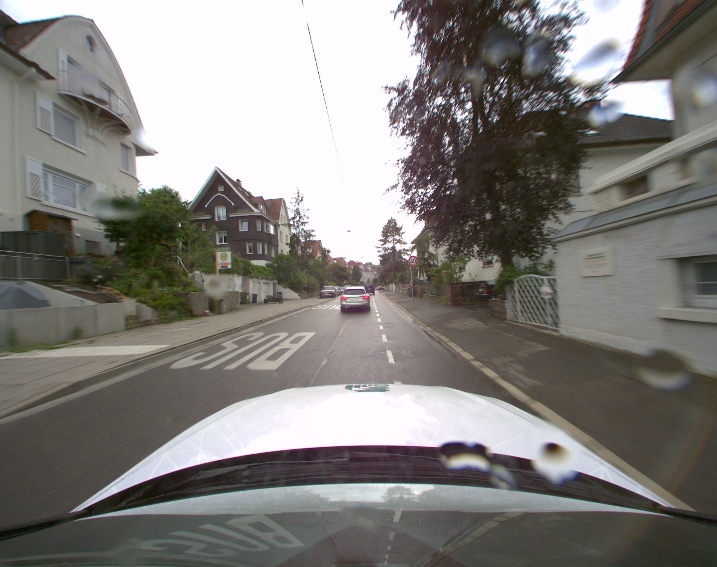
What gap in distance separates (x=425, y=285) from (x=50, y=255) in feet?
67.7

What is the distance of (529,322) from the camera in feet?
24.7

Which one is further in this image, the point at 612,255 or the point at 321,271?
the point at 321,271

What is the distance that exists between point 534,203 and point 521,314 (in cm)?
307

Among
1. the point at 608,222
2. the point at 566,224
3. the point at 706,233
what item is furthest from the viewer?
the point at 566,224

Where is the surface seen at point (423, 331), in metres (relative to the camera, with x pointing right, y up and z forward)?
(1.85, -1.50, 8.25)

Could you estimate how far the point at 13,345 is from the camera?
6476 millimetres

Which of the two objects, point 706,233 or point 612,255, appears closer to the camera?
point 706,233

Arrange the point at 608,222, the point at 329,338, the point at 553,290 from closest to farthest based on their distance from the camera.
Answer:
the point at 608,222 < the point at 553,290 < the point at 329,338

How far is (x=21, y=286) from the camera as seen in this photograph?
7.58m

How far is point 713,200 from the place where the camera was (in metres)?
3.22

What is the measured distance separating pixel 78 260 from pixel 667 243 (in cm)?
1734

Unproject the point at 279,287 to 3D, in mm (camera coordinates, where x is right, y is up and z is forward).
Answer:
(-10777, -709, 34364)

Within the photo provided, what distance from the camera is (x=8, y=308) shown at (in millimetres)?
7188

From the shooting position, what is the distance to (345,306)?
14.8 metres

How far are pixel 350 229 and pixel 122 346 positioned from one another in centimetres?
2624

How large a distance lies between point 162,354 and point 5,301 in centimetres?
568

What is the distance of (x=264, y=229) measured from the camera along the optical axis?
37.0 m

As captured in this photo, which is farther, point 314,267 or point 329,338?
point 314,267

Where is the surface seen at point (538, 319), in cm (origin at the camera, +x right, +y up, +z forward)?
(504, -108, 773)

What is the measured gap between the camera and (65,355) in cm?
547

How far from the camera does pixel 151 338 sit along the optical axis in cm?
729

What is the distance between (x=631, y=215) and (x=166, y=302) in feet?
48.6
